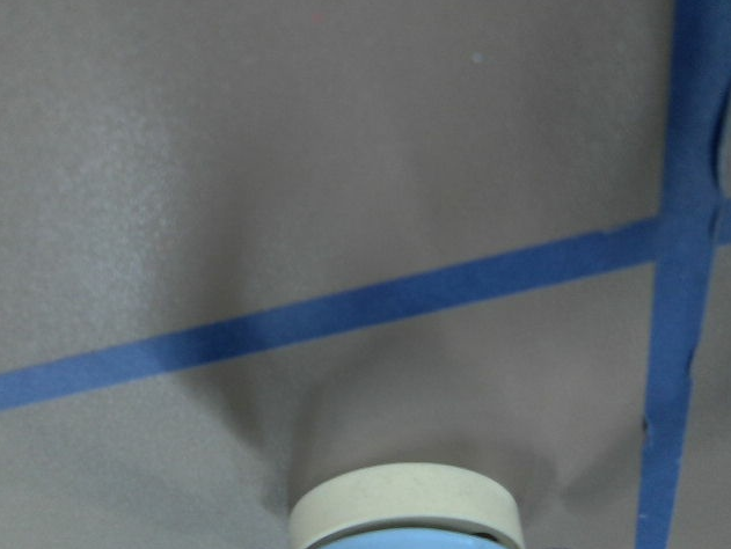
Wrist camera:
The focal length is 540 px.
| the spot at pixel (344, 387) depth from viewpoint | 0.130m |
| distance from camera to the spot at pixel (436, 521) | 0.133m |
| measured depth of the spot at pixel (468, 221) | 0.101m |
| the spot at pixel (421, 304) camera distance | 0.114m |
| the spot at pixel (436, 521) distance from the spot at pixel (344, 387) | 0.041m |
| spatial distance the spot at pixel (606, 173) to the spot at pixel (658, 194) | 0.012m |
